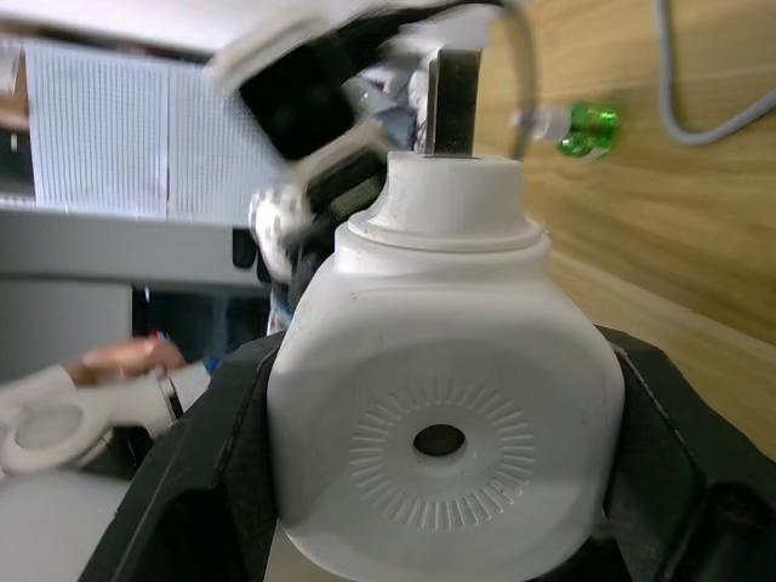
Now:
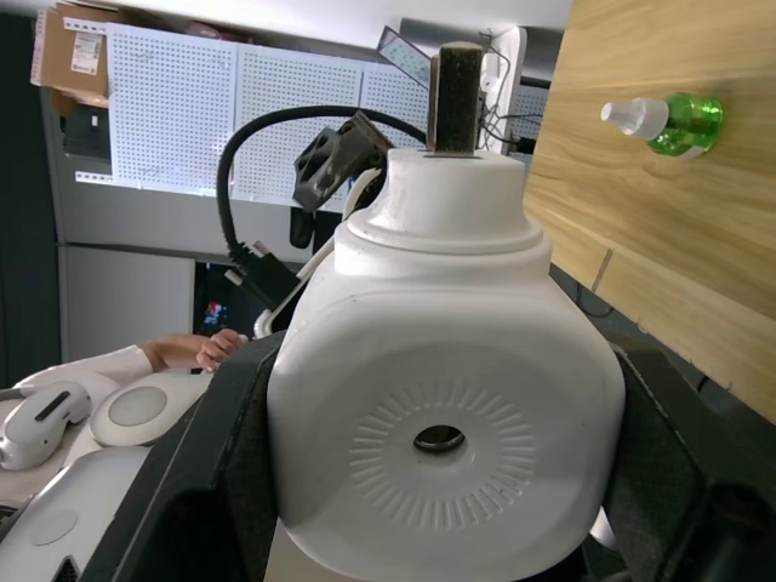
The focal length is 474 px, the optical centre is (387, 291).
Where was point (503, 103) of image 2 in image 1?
hidden
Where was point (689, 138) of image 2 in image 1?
[590, 141]
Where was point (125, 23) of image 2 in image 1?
[46, 42]
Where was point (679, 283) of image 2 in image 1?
[591, 274]
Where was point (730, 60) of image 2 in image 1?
[619, 71]
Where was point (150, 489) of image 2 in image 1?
on the gripper
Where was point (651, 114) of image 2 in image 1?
[556, 119]
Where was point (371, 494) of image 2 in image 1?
moved
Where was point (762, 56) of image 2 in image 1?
[643, 68]
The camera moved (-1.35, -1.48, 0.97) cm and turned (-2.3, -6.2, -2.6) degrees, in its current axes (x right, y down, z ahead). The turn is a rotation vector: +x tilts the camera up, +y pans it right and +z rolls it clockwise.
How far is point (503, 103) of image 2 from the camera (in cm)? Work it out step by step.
Match in image 1: hidden, so can't triangulate
Estimated depth ~ 88.1 cm
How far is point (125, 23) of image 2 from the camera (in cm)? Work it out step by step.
Match in image 1: (46, 42)
Lens distortion: small
With the camera's turn undone = (46, 42) rotated by (2.3, 6.2, 2.6) degrees = (123, 21)
Parallax in x = 123 - 125 = -2 px, too small to triangulate
Estimated depth ~ 128.6 cm
